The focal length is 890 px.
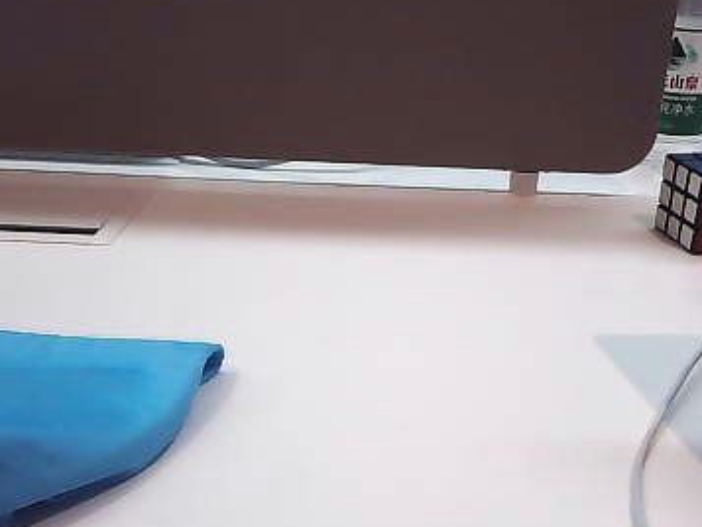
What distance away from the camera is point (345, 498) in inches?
14.79

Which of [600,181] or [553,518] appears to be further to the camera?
[600,181]

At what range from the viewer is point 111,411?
1.312 feet

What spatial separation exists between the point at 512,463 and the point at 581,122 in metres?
0.40

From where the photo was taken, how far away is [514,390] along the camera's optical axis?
46.0 cm

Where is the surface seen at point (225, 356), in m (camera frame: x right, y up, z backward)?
(-0.068, -0.051, -0.488)

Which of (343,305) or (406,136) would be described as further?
(406,136)

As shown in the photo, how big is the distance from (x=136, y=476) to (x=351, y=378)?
0.415 ft

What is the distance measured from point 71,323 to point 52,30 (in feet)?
0.94

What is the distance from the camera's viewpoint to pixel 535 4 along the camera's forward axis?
68.4 centimetres

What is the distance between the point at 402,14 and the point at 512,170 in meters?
0.15

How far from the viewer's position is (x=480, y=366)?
482 mm

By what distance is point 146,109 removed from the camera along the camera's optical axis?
732 mm

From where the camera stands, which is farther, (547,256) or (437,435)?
(547,256)

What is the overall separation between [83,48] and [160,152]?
0.10m

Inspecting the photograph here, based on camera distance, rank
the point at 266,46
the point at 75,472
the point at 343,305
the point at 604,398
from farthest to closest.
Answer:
the point at 266,46
the point at 343,305
the point at 604,398
the point at 75,472

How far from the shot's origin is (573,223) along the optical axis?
0.69m

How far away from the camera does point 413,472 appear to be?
392 mm

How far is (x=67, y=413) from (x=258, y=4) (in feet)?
1.31

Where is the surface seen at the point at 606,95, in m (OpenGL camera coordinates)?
(0.204, 0.134, -0.713)

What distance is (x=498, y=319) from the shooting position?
1.760 feet

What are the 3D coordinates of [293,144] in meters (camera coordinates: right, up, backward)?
(-0.046, 0.097, -0.740)

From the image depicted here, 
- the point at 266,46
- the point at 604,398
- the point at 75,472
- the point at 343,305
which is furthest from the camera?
the point at 266,46
